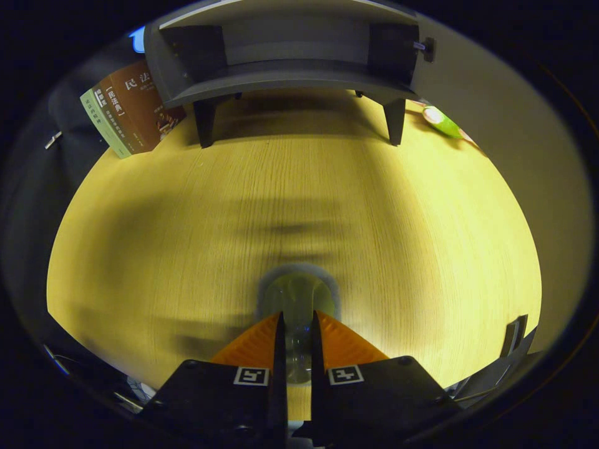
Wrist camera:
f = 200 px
> Tell me how far into the scene the spot at column 442, row 133 sits, measured from the camera. In centimeters, please.
33.3
> camera distance: the spot at column 461, row 183 less than the spot at column 260, row 379?
no
> Give the depth of the spot at column 143, row 164 relative to the camera. In centimeters, please.
30.0
> For this image, determine the depth of the spot at column 253, row 299. In centimeters, please.
17.9
> Please compare the spot at column 332, row 345 and the spot at column 378, row 299 and say which is nearer to the camera.
spot at column 332, row 345
> Estimate the distance that separates the spot at column 461, row 183 and the spot at column 378, row 299. In centimeters, please.
26.3
